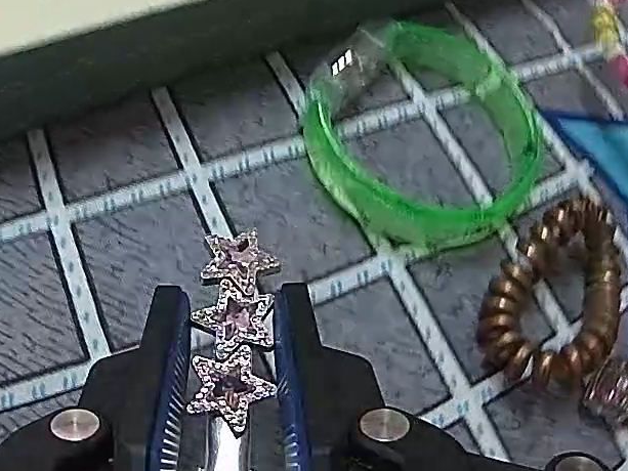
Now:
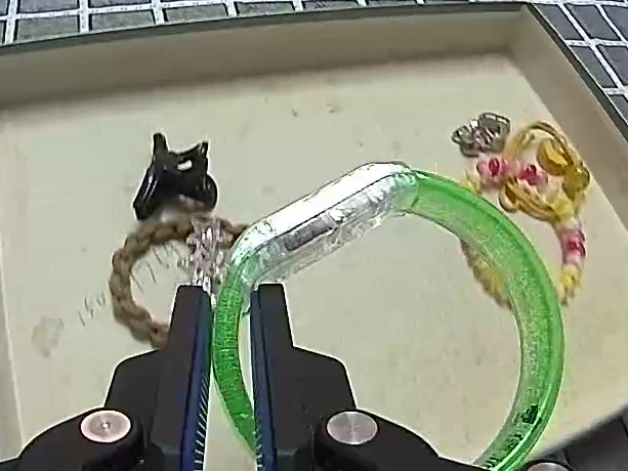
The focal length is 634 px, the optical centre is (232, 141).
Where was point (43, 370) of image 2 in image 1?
out of view
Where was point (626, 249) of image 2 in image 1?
out of view
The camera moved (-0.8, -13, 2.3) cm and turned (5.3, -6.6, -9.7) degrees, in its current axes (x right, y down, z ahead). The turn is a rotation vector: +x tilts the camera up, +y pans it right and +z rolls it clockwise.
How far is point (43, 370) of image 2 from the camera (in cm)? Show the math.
In image 1: out of view, so can't triangulate
Estimated depth ~ 20.0 cm
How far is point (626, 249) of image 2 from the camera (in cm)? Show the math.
In image 1: out of view, so can't triangulate
Estimated depth ~ 25.9 cm
